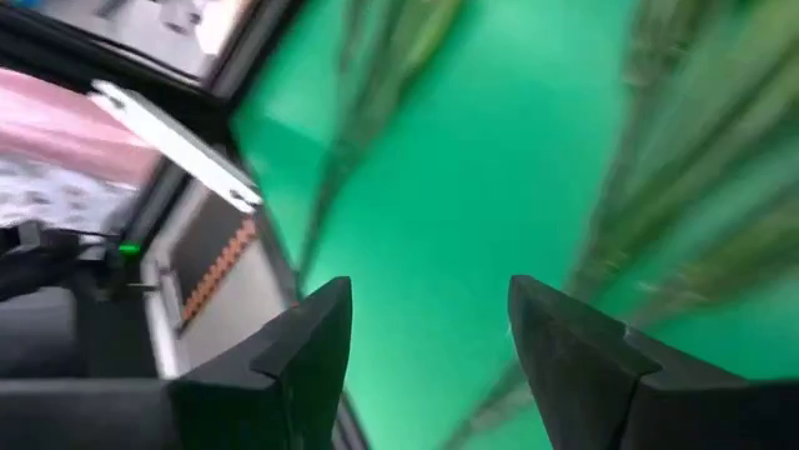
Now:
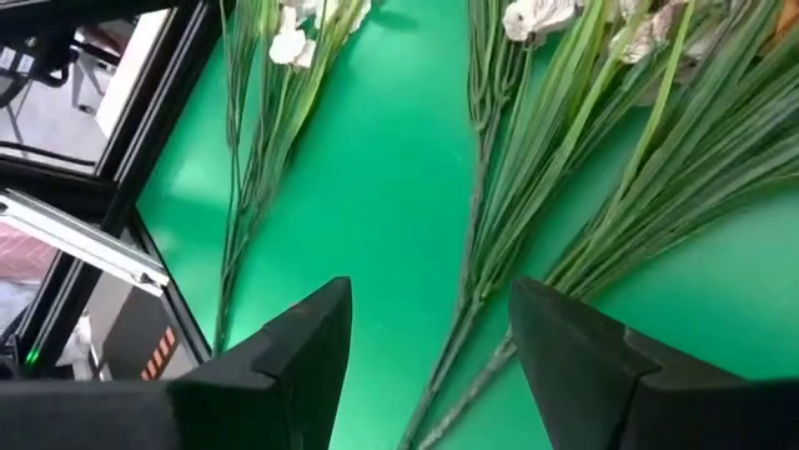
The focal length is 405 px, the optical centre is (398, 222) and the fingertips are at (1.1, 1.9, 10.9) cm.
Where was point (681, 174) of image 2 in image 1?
out of view
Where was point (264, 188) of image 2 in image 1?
[368, 121]
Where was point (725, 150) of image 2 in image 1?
out of view
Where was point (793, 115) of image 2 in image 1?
out of view
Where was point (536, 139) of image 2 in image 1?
[708, 105]
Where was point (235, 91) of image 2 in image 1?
[355, 17]
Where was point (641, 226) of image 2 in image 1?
out of view
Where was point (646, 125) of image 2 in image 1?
out of view
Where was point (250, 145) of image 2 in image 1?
[360, 74]
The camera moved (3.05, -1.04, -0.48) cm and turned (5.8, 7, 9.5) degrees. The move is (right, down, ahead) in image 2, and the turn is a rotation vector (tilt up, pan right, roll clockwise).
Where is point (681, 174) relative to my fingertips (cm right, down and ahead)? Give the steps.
Match in image 1: out of view, so can't triangulate
Depth: about 13.8 cm
Right of the camera: about 9.8 cm
Down from the camera: about -1.7 cm
Offset = (right, down, depth) - fingertips = (9.8, -1.7, 13.8) - (1.1, 1.9, 10.9) = (8.7, -3.6, 2.9) cm
Is that point where the fingertips would close? no
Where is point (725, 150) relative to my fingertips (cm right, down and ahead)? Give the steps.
Match in image 1: out of view, so can't triangulate
Depth: about 13.1 cm
Right of the camera: about 10.8 cm
Down from the camera: about -2.4 cm
Offset = (right, down, depth) - fingertips = (10.8, -2.4, 13.1) - (1.1, 1.9, 10.9) = (9.7, -4.3, 2.2) cm
Is that point where the fingertips would close? no
